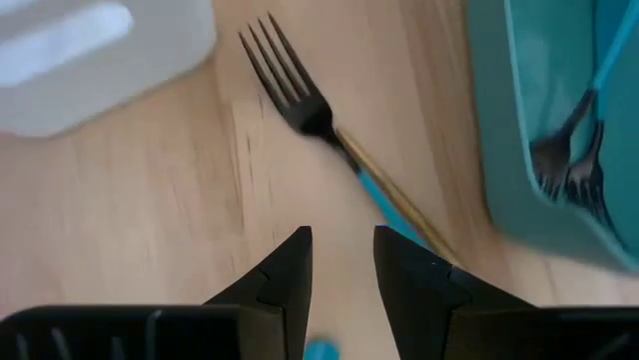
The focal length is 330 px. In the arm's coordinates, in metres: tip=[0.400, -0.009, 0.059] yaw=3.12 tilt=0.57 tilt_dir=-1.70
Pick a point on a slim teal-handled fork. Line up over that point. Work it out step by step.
Slim teal-handled fork: pixel (329, 130)
Going straight down, the gripper lands at: (328, 242)
Offset right in the image: about 0.001 m
Offset up in the image: about 0.060 m
Image right, in the arm's axes = (cos(yaw), sin(yaw)) = (cos(3.12), sin(3.12)) = (-1.000, 0.022)
Image up, in the arm's axes = (-sin(yaw), cos(yaw)) = (-0.022, -1.000)
Move = offset right * image right + offset up * image up = 0.001 * (-1.000, 0.022) + 0.060 * (-0.022, -1.000) = (-0.002, -0.060) m
Target = tip + move = (0.400, -0.009) + (-0.002, -0.060) = (0.398, -0.069) m
Length of the move = sqrt((-0.002)^2 + (-0.060)^2) = 0.060 m
Lined up before moving (within 0.02 m)? 0.060 >= 0.02, so no
